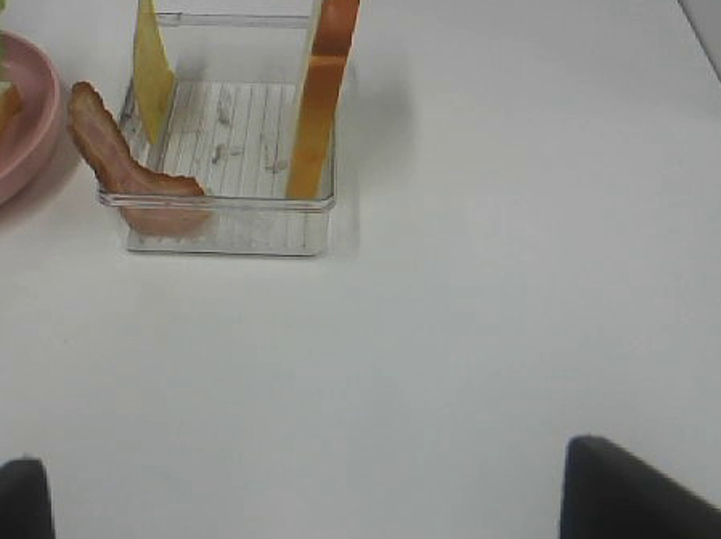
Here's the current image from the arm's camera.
Which sideways nudge to the bacon strip seen at (100, 143) is the risky one with the bread seen at (336, 7) nearby, left or right from the camera's view?
right
If you swept your gaze across the photo from one side edge to the other, which edge, left or right, should you start from to reach the bacon strip seen at (100, 143) as early as possible?
left
Scrolling through this picture from its upper end, which of the bread seen at (336, 7) or the bacon strip seen at (100, 143) do you come across first?
the bread
